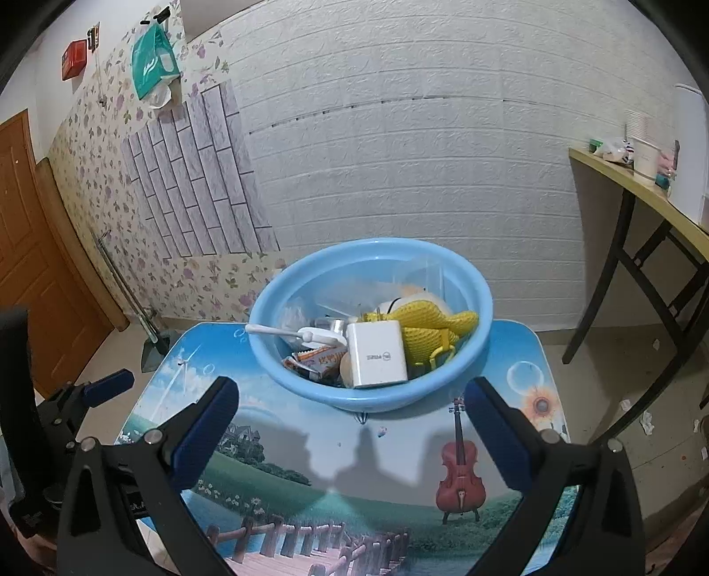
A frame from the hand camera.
- Which has the lower depth value, the blue basin at (370, 319) or the picture-printed worktop at (337, 461)?
= blue basin
- What's the distance to the surface at (552, 334) from the camera position? I need it in inches. Round it.
= 33
- Depth check: which is nearer the camera, the surface at (310, 104) or the surface at (136, 302)?
= surface at (310, 104)
- Which is further off, the surface at (364, 247) or the surface at (225, 209)?
= surface at (225, 209)
- Need depth of the surface at (559, 291) from the camera. I need it in inches. Round it.
= 29
